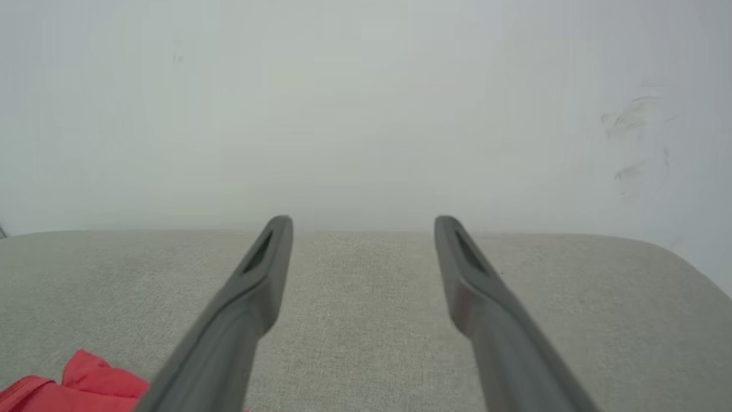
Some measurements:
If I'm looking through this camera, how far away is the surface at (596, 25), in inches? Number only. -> 20.1
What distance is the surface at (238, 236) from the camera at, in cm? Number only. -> 53.7
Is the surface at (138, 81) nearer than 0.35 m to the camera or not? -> No
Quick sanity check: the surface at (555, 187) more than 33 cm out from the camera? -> Yes
